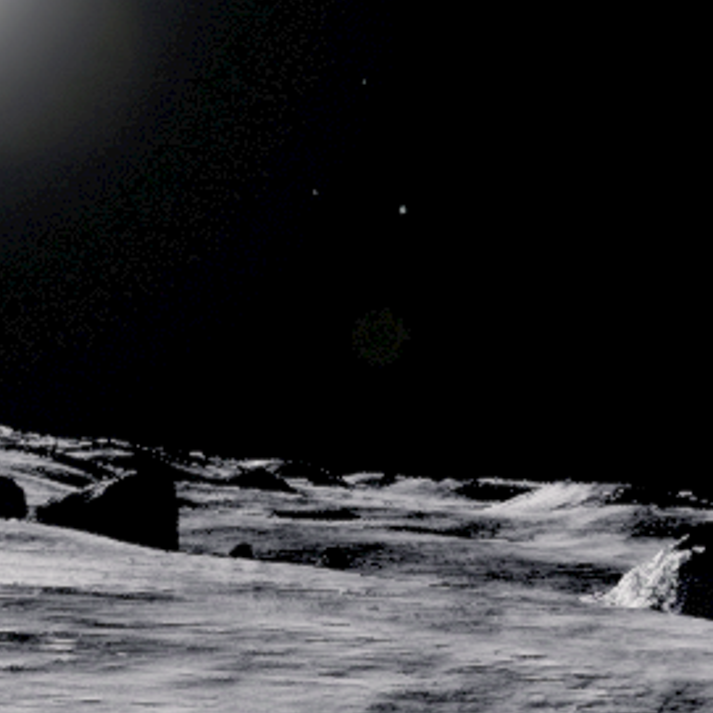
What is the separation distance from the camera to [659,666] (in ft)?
91.5

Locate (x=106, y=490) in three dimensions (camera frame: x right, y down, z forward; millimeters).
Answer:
(-19097, 11646, 71741)

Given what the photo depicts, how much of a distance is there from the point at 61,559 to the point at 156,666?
935 inches

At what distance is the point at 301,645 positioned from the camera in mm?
27366

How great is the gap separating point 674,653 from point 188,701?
66.4 ft

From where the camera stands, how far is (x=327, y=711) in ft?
63.9

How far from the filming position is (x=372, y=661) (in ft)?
84.3

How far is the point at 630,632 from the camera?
3518 cm

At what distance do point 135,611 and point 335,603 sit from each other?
930 cm

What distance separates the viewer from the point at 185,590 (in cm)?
3761

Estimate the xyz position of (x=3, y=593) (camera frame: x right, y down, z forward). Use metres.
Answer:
(-12.39, 9.05, 32.90)

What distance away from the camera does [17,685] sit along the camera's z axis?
20.1 metres

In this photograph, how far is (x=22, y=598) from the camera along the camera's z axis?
32096 millimetres

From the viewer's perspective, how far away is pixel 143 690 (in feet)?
66.8

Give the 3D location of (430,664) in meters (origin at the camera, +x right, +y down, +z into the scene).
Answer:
(2.44, 10.04, 25.94)
